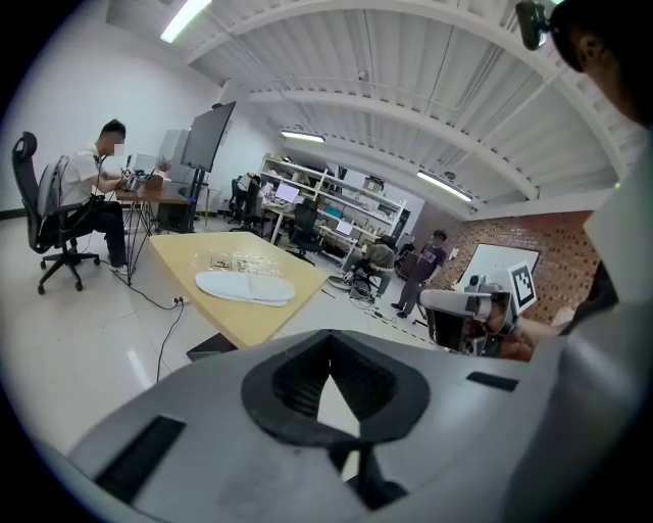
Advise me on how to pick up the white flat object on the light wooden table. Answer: Grasp it gently by an edge and lift it slowly, keeping clear of the small transparent items beside it.
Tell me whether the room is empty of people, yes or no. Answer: No, several people are in the room.
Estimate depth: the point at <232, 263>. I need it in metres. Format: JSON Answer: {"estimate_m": 0.53}
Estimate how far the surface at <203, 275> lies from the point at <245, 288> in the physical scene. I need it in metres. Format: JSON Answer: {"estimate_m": 0.13}
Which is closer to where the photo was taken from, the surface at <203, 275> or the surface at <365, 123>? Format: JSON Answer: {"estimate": "surface at <203, 275>"}
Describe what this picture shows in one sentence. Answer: A fisheye view over a gripper shows a bright workshop or lab with a light wooden table holding a white flat object and some clear items, while several people sit or stand around the room near desks and shelves.
